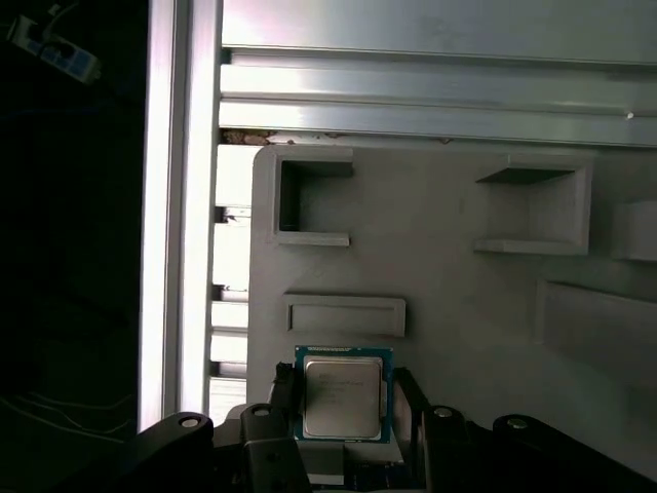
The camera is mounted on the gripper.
farther of point x=164, y=287 and the cpu:
point x=164, y=287
foreground pick, point x=128, y=136 vs point x=476, y=418:
point x=476, y=418
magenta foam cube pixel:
not in view
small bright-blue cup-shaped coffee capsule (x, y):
not visible
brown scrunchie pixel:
not visible
